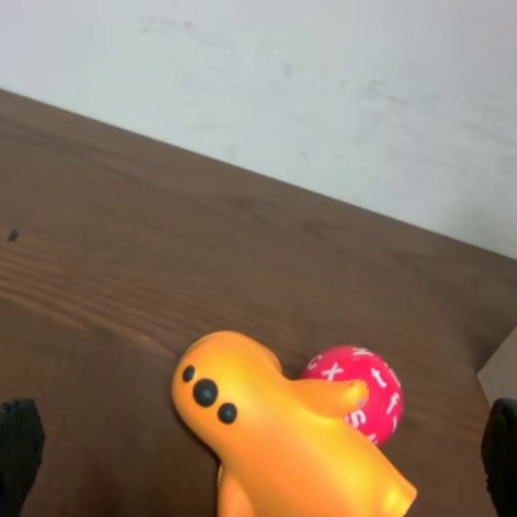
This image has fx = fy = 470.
Once the picture is rotated 180 degrees, which would have the smaller top-origin y pixel value, the yellow duck toy located at (x=303, y=468) or the red ball located at (x=345, y=364)?

the yellow duck toy

To push the red ball located at (x=345, y=364) aside, should the gripper travel along the right or left part of the frame?

right

